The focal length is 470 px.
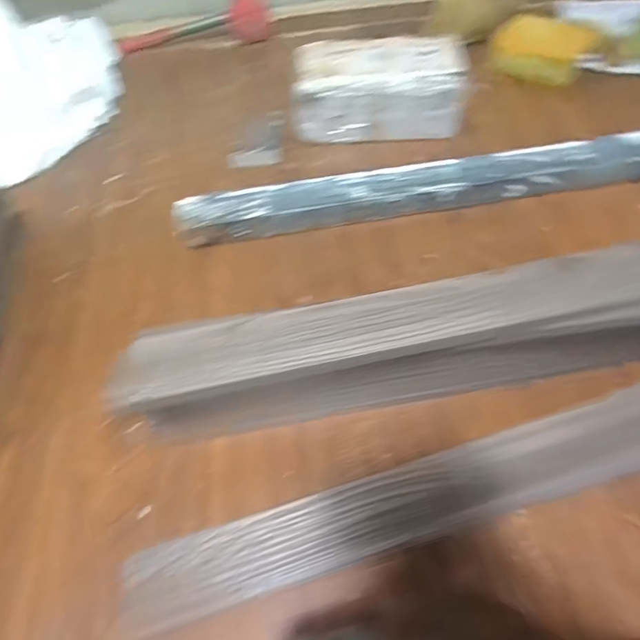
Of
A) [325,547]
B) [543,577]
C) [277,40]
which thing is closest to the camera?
[325,547]

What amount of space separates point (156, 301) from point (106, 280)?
7.6cm

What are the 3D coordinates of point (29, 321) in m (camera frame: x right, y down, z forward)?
(-0.330, 0.001, 0.530)

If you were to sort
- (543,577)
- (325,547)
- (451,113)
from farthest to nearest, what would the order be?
(451,113) > (543,577) > (325,547)

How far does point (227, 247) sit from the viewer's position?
1.870 ft

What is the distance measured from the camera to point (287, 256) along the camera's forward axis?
55.3 centimetres

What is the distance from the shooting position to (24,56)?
29.37 inches

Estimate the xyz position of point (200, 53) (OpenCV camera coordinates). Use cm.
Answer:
(-24.1, -53.6, 93.8)

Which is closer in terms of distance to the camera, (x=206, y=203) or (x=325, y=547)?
(x=325, y=547)

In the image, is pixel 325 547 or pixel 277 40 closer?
pixel 325 547

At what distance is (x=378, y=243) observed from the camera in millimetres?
568

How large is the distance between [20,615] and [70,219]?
0.47 metres

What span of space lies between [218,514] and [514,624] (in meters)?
0.25

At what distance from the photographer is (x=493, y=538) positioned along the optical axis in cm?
36.6

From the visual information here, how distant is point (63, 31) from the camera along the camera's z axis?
87.1 cm

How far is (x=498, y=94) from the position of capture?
74.7 centimetres

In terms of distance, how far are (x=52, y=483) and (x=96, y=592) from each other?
0.11 m

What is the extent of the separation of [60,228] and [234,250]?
253mm

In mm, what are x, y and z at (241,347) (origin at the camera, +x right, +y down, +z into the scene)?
(-56, 19, 331)

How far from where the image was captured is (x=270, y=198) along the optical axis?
1.940 ft

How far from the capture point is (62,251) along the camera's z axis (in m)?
0.60

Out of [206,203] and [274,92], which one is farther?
[274,92]

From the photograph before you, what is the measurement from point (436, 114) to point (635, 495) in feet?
1.68
